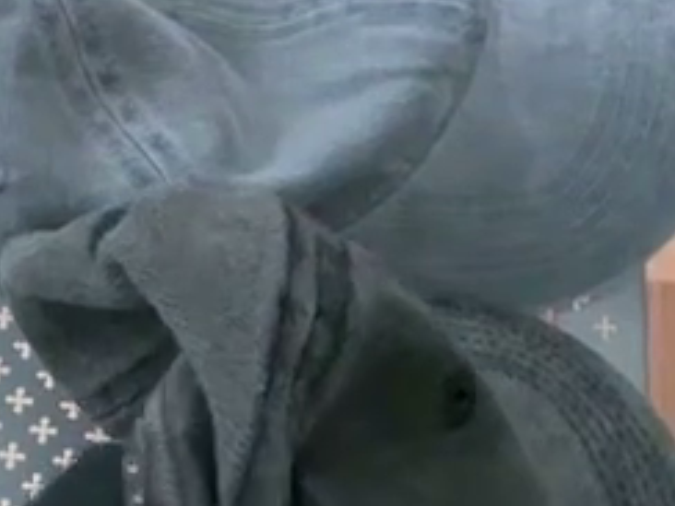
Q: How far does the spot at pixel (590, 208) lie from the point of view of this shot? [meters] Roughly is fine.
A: 0.26 m
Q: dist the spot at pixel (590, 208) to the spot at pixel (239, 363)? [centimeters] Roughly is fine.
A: 17 cm
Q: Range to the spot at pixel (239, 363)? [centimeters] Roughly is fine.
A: 11 cm
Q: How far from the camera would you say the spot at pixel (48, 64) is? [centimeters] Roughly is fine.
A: 19 cm
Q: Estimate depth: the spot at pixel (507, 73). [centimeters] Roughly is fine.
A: 23 cm
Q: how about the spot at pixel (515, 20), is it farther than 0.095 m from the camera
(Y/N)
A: Y
